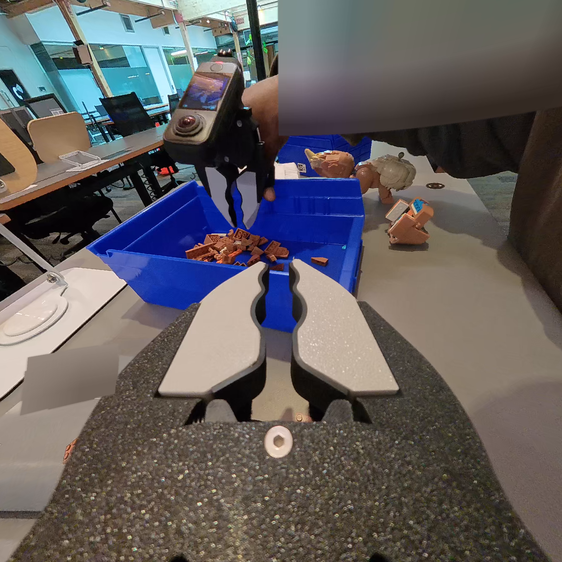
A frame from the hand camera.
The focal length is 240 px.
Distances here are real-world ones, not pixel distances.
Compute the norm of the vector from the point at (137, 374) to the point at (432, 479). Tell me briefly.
Approximately 7.4 cm.
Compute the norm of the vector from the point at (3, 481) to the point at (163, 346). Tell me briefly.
Approximately 20.9 cm.
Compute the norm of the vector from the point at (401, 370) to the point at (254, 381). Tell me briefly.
Approximately 4.3 cm.
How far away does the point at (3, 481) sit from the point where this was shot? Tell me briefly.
Looks like 16.1 cm.
